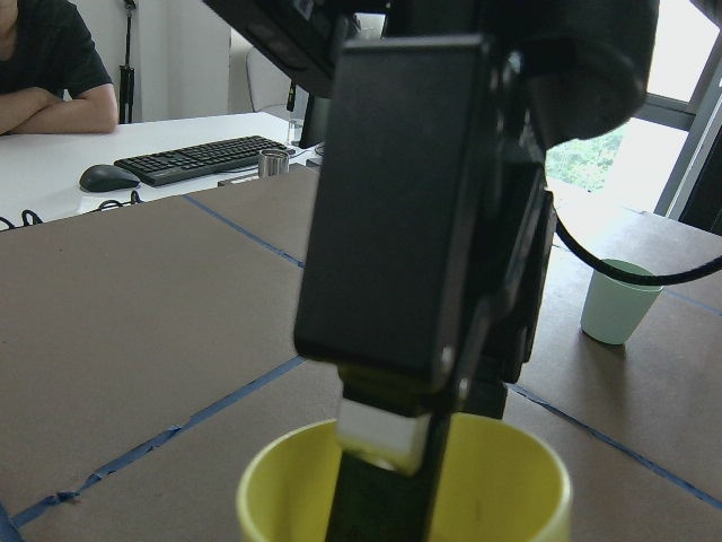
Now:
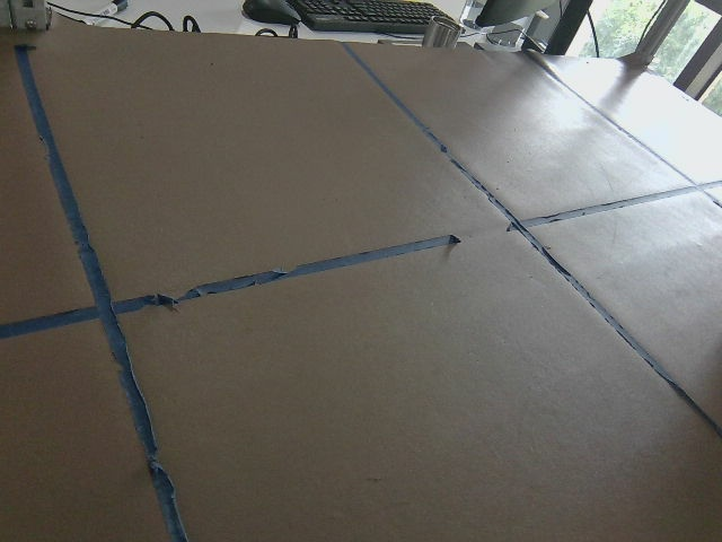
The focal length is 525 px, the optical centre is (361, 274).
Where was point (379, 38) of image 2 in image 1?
[219, 180]
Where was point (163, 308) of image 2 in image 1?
[65, 505]
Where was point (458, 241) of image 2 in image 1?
hidden
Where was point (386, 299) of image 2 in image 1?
[282, 419]
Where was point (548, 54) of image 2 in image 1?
hidden
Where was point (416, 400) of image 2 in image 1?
hidden
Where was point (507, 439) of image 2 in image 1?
hidden
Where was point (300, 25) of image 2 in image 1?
[141, 185]
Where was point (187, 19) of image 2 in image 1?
[26, 213]
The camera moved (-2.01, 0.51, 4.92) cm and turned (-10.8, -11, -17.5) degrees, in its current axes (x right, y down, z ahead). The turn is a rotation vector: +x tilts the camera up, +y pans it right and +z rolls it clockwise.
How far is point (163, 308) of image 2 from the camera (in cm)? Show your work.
Same point in image 1: (65, 505)
Lens distortion: small
With the camera's turn undone = (65, 505) rotated by (10.8, 11, 17.5) degrees = (162, 311)
Parallax in y = 311 - 308 = 3 px, too small to triangulate
Estimated depth: about 34.6 cm
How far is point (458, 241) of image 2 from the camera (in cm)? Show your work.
Same point in image 1: hidden, so can't triangulate
Estimated depth: about 49.2 cm
